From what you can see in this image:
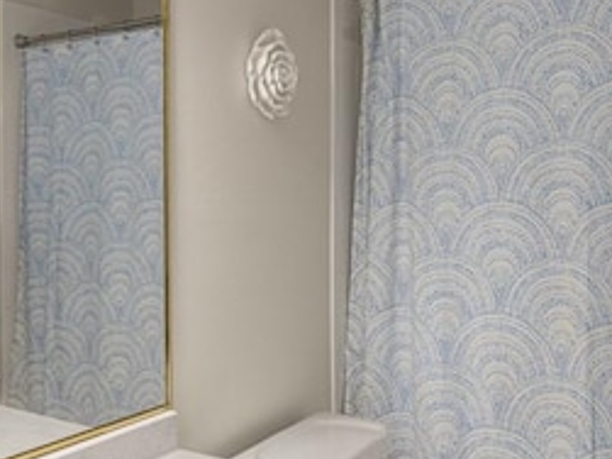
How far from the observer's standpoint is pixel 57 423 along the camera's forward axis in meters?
1.38

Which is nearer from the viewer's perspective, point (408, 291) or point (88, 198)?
point (88, 198)

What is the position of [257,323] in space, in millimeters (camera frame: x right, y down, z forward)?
(-124, 237, 2008)

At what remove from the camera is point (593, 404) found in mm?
2102

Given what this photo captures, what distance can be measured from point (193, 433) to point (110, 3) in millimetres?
908

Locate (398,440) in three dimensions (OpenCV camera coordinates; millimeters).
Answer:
(265, 611, 2312)

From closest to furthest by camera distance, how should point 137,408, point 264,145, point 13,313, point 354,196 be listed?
point 13,313 → point 137,408 → point 264,145 → point 354,196

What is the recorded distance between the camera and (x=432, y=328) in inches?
90.1

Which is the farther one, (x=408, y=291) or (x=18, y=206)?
(x=408, y=291)

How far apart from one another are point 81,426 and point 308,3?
4.38 ft

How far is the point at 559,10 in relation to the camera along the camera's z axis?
7.15 feet

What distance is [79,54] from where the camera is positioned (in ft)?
4.91

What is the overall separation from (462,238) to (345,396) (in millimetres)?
583

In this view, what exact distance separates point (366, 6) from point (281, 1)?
0.40 metres

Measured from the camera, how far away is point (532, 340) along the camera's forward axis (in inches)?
85.6

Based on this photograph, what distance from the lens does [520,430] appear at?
7.14 ft

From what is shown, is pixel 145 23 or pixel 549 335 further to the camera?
pixel 549 335

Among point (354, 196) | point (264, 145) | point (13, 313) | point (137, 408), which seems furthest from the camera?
point (354, 196)

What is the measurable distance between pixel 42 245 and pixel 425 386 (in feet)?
4.14

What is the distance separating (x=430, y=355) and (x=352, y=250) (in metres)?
0.40

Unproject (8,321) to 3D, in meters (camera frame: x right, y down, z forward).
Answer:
(-0.50, 0.15, 1.31)

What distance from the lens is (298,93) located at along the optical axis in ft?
7.34

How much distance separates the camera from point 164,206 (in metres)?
1.66
